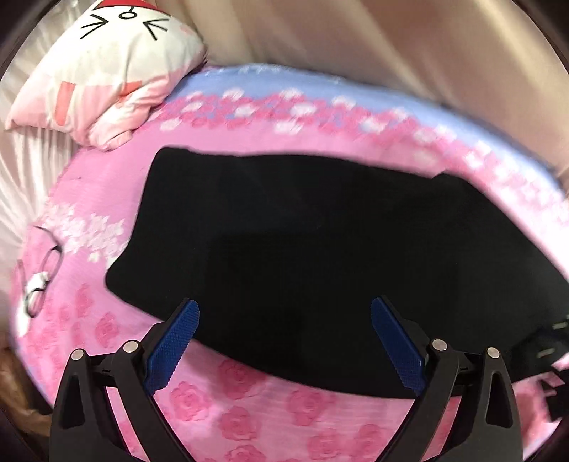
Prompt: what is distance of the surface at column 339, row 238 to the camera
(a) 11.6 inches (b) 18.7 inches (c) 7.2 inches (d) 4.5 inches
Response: c

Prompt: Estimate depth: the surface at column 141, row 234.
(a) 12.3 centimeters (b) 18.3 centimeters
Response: b

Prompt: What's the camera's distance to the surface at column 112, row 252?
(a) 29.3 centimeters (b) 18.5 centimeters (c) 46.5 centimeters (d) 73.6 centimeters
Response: b

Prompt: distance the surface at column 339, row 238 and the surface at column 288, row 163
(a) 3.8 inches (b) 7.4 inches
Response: a

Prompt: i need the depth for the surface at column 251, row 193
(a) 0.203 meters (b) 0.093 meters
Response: a

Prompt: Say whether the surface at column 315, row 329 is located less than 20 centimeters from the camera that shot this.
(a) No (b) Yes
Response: b

